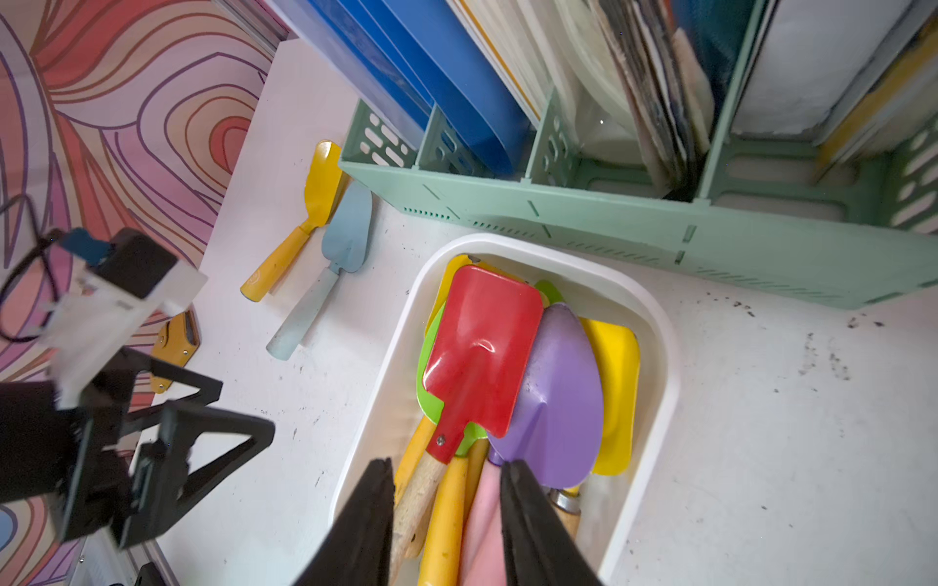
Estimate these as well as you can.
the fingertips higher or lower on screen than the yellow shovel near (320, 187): lower
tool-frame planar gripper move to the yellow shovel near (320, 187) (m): 0.16 left, then 0.02 up
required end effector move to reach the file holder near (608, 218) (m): 0.08 right, then 0.04 up, then 0.11 forward
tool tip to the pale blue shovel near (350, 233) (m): 0.31
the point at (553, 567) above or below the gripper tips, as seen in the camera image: below
